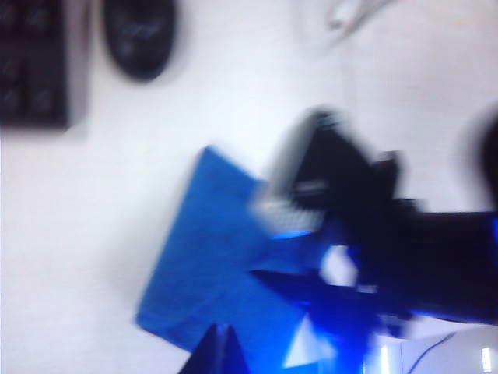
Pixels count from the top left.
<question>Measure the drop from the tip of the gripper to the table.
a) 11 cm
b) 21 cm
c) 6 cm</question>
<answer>b</answer>
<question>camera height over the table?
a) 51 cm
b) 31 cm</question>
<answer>b</answer>
